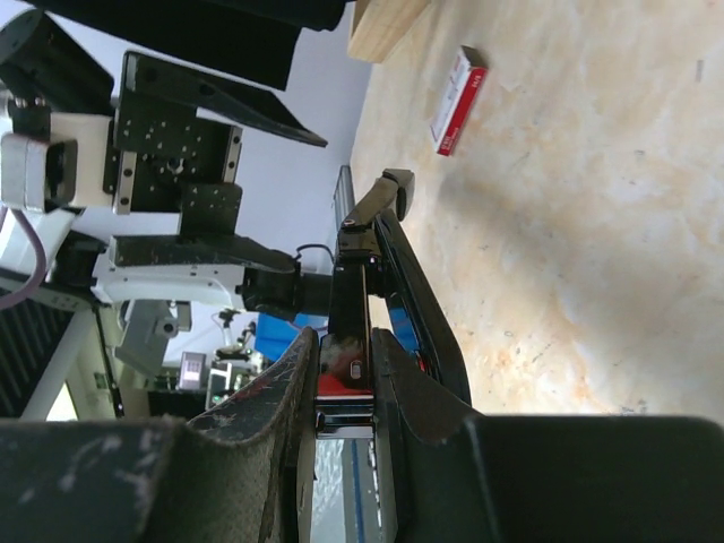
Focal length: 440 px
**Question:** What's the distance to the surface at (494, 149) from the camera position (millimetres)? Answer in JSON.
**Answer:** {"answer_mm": 273}

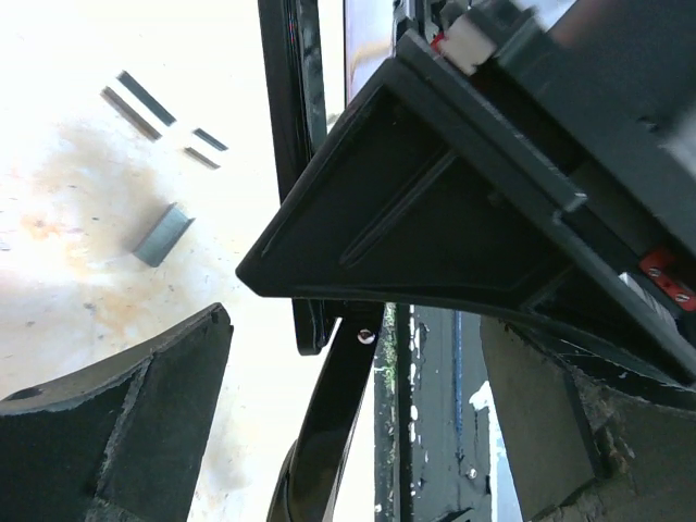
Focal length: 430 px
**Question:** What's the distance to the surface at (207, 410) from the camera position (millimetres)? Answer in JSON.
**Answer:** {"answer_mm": 126}

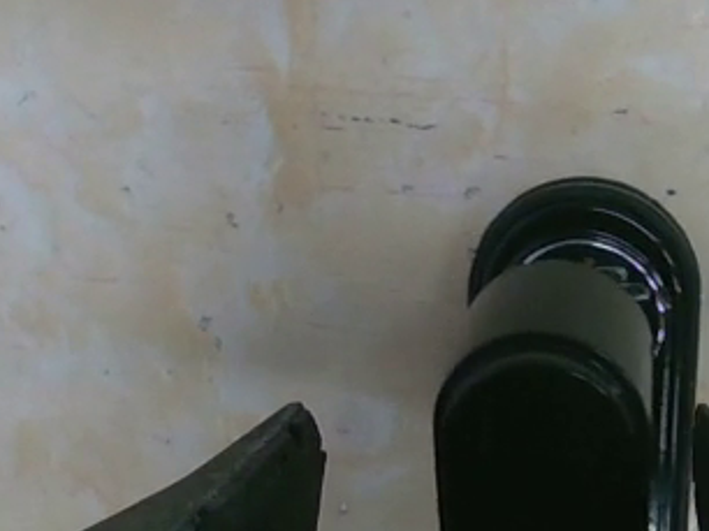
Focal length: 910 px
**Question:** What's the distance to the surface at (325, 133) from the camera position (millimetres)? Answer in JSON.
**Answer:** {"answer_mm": 172}

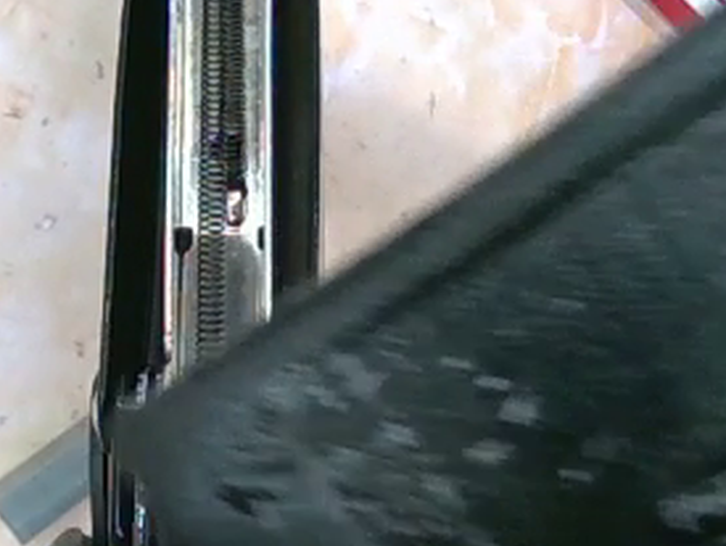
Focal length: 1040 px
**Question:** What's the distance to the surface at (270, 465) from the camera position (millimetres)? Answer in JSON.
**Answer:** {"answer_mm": 66}

